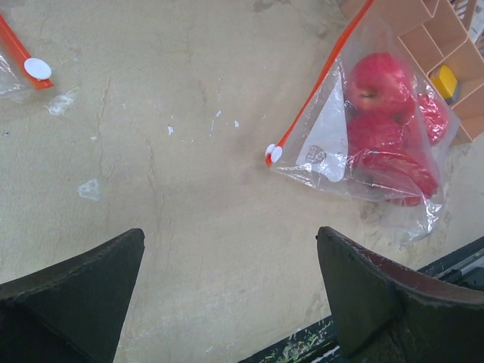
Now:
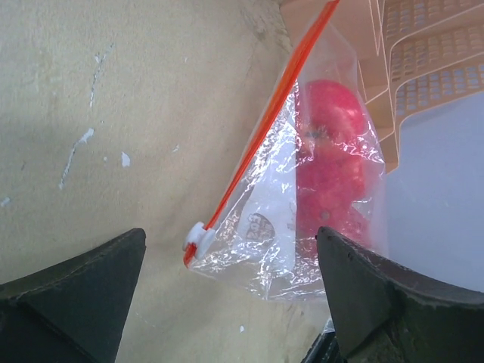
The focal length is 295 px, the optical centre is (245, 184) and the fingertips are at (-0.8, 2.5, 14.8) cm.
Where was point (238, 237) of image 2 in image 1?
[300, 157]
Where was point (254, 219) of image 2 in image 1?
[312, 148]
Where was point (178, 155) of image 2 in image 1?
[265, 120]
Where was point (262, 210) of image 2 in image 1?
[317, 143]
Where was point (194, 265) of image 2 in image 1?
[273, 168]
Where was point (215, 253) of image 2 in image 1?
[285, 163]
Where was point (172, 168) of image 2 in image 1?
[261, 127]
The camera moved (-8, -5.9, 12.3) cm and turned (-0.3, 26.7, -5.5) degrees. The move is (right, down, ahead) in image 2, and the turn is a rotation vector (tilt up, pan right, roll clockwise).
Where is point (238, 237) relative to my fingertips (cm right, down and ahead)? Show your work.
Match in image 1: (300, 157)
Lens distortion: small
Without the rotation = (300, 157) rotated by (0.3, -26.7, 5.5) degrees = (162, 154)
Shift in y = 154 − 237 = -83 px
Pixels from centre = 154 − 184 = -30 px
Depth = (focal length × move down − pixels from centre × move ahead) / shift = (295 × (-5.9) − (-30) × 12.3) / (-83) = (-1740.5 − (-369)) / (-83) = -1371.5 / (-83) = 16.5 cm
Right of the camera = (x − centre x) × depth / focal length = (238 − 245) × 16.5 / 295 = -0.4 cm
Down from the camera = (y − centre y) × depth / focal length = (237 − 184) × 16.5 / 295 = 3.0 cm
From the fingertips = (right, down, depth) − fingertips = (-0.4, 3.0, 16.5) − (-0.8, 2.5, 14.8) = (0.4, 0.5, 1.7) cm
Between the fingers? maybe
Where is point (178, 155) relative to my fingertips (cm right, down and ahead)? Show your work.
Match in image 1: (265, 120)
Lens distortion: small
Without the rotation = (265, 120) rotated by (0.3, -26.7, 5.5) degrees = (128, 109)
Shift in x = 128 − 178 = -50 px
Pixels from centre = 128 − 245 = -117 px
Depth = (focal length × move right − pixels from centre × move ahead) / shift = (295 × (-8) − (-117) × 12.3) / (-50) = (-2360 − (-1439.1)) / (-50) = -920.9 / (-50) = 18.4 cm
Right of the camera = (x − centre x) × depth / focal length = (178 − 245) × 18.4 / 295 = -4.2 cm
Down from the camera = (y − centre y) × depth / focal length = (155 − 184) × 18.4 / 295 = -1.8 cm
From the fingertips = (right, down, depth) − fingertips = (-4.2, -1.8, 18.4) − (-0.8, 2.5, 14.8) = (-3.4, -4.3, 3.6) cm
Between the fingers? no
